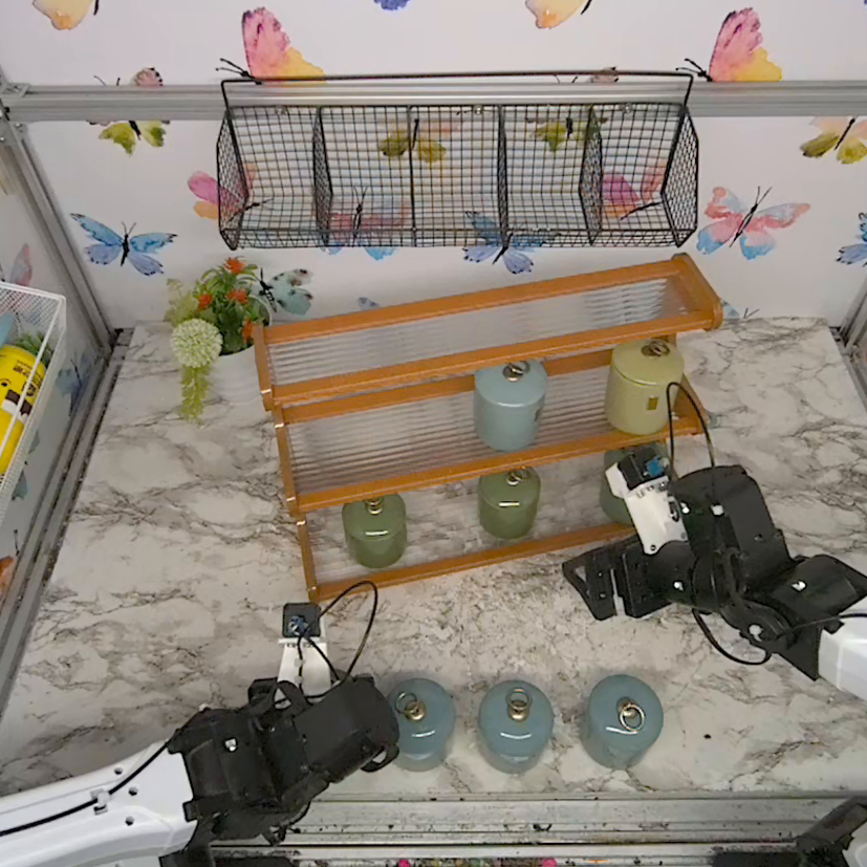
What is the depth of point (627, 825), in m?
0.823
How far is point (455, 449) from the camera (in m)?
0.928
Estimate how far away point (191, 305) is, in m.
1.045
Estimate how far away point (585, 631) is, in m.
0.935
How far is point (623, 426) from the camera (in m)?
0.919
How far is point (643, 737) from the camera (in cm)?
78.4
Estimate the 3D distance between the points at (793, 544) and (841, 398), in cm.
27.9
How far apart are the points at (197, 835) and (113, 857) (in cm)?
5.4
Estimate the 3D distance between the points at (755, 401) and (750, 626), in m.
0.625
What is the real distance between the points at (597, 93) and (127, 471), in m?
0.784
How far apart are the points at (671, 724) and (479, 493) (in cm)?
33.2
